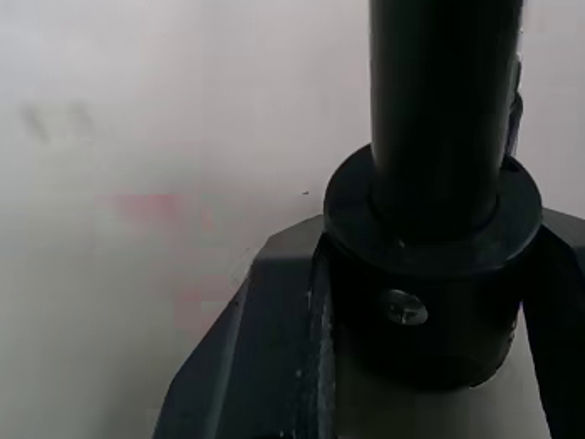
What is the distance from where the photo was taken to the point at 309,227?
0.085 m

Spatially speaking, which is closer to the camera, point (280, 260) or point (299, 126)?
point (280, 260)

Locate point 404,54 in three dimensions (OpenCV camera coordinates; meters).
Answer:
(0.011, -0.016, 0.062)

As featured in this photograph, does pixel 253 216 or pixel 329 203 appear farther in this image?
pixel 253 216

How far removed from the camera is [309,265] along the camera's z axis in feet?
0.245

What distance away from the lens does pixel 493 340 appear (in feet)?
0.279

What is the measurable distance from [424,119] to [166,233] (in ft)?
0.187

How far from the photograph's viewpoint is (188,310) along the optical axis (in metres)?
0.100

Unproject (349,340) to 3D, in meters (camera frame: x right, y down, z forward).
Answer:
(0.008, 0.016, 0.091)

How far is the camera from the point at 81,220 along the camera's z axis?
11.1 cm

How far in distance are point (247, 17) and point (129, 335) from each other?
80mm

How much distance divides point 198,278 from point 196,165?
0.080 feet

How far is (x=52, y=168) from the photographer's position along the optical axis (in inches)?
4.67

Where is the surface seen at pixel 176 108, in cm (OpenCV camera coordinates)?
(-2.2, -2.2, 12.8)

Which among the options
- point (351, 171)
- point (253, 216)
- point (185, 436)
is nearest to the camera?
point (185, 436)

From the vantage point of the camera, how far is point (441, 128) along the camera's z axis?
0.214 feet

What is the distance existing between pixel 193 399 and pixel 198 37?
0.097m

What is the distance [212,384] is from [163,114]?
0.074 m

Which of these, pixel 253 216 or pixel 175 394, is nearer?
pixel 175 394

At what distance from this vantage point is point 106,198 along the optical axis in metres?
0.114

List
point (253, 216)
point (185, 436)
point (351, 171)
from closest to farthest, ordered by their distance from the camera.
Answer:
point (185, 436), point (351, 171), point (253, 216)

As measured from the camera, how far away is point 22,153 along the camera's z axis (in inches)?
4.76

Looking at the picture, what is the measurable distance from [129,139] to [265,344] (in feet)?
0.226
